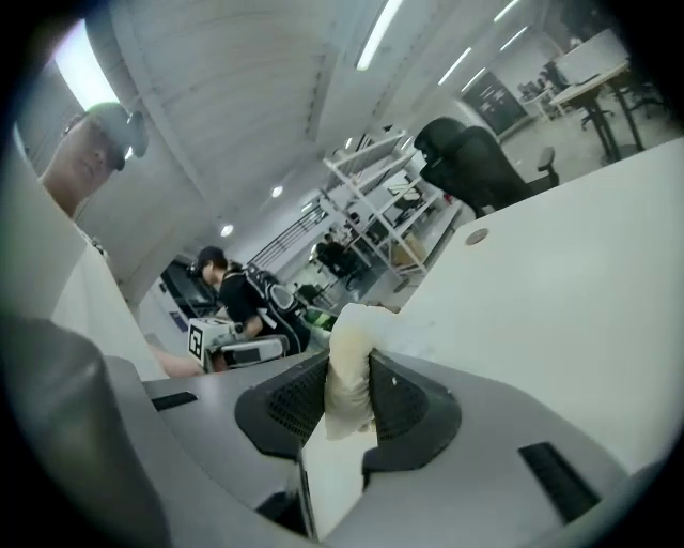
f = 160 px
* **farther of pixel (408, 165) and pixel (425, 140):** Pixel (408, 165).
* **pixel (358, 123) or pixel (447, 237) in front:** Pixel (447, 237).
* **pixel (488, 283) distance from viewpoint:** 0.19 m.
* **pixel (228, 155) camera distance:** 1.58 m.
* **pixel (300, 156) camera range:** 2.73 m.
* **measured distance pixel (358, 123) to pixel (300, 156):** 1.49 m.
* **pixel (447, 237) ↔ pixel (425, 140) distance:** 2.01 m.
